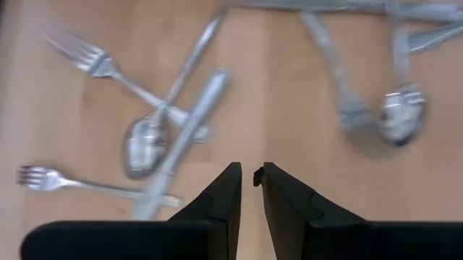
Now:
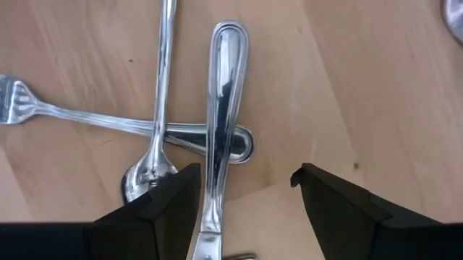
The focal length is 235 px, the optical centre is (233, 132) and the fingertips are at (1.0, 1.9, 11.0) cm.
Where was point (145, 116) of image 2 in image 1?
[160, 97]
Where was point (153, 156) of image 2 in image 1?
[153, 119]
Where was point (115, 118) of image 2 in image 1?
[146, 92]
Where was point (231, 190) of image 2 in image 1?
[187, 156]
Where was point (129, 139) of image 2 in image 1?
[146, 106]
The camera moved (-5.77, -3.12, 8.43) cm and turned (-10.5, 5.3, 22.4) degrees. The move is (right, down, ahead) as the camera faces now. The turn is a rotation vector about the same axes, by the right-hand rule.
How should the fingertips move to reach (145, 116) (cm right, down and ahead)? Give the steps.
Same point in image 1: (160, 97)
Lens distortion: small
Corrected for the turn = (160, 97) rotated by (10.5, -5.3, -22.4) degrees = (116, 88)
Shift in x = 116 − 145 = -29 px
Pixels from centre = 116 − 233 = -117 px
Depth = (focal length × move right − pixels from centre × move ahead) / shift = (235 × (-5.77) − (-117) × 8.43) / (-29) = (-1355.95 − (-986.31)) / (-29) = -369.64 / (-29) = 12.7 cm
Right of the camera = (x − centre x) × depth / focal length = (145 − 233) × 12.7 / 235 = -4.8 cm
Down from the camera = (y − centre y) × depth / focal length = (116 − 132) × 12.7 / 235 = -0.9 cm
From the fingertips = (right, down, depth) − fingertips = (-4.8, -0.9, 12.7) − (1.0, 1.9, 11.0) = (-5.8, -2.8, 1.7) cm
Would the fingertips close on that exact spot? no
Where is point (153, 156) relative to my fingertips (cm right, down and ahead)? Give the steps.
Same point in image 1: (153, 119)
Lens distortion: small
Corrected for the turn = (153, 119) rotated by (10.5, -5.3, -22.4) degrees = (120, 113)
Shift in y = 113 − 156 = -43 px
Pixels from centre = 113 − 132 = -19 px
Depth = (focal length × move down − pixels from centre × move ahead) / shift = (235 × (-3.12) − (-19) × 8.43) / (-43) = (-733.2 − (-160.17)) / (-43) = -573.03 / (-43) = 13.3 cm
Right of the camera = (x − centre x) × depth / focal length = (153 − 233) × 13.3 / 235 = -4.5 cm
Down from the camera = (y − centre y) × depth / focal length = (156 − 132) × 13.3 / 235 = 1.4 cm
From the fingertips = (right, down, depth) − fingertips = (-4.5, 1.4, 13.3) − (1.0, 1.9, 11.0) = (-5.5, -0.5, 2.3) cm
Would the fingertips close on that exact spot? no
